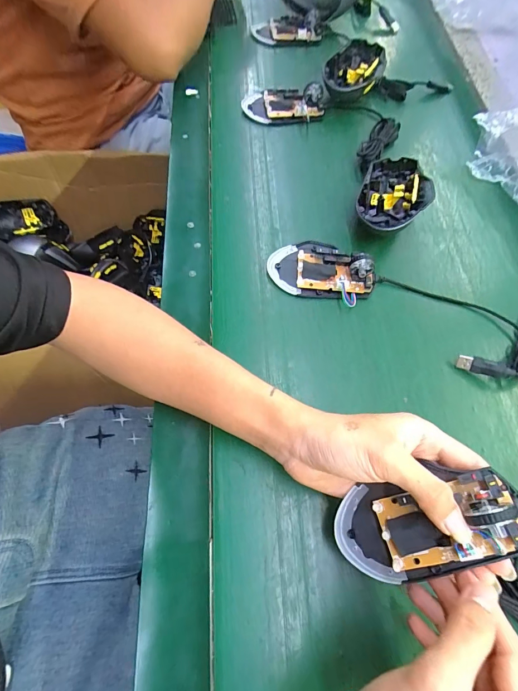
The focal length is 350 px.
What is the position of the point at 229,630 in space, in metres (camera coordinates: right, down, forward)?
(-0.021, 0.206, 0.236)

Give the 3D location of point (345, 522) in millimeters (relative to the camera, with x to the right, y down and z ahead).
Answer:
(63, 128, 243)

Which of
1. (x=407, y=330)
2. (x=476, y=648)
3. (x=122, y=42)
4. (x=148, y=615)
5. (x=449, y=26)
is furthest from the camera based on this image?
(x=449, y=26)

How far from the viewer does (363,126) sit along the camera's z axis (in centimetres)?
50.8

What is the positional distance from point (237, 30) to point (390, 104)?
293 mm

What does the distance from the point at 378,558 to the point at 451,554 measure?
0.151ft

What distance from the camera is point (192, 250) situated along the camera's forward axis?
1.295 ft

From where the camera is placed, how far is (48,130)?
700 millimetres

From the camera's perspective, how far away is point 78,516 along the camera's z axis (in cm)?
33.4

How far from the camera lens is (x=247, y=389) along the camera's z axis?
0.840 feet

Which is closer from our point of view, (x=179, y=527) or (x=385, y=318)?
(x=179, y=527)

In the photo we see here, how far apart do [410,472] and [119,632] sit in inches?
12.67

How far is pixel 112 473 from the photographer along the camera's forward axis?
0.361 meters

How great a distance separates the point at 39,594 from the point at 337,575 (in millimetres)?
265

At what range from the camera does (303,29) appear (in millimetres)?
581

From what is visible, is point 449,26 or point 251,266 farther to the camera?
point 449,26

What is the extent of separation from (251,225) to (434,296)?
0.213 metres

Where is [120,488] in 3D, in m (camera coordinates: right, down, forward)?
(-0.147, 0.153, 0.360)

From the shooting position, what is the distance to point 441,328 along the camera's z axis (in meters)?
0.362

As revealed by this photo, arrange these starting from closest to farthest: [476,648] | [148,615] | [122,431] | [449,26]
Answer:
[476,648] → [148,615] → [122,431] → [449,26]

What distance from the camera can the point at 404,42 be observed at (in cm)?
69.7

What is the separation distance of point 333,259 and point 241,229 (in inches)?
4.36

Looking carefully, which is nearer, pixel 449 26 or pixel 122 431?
pixel 122 431
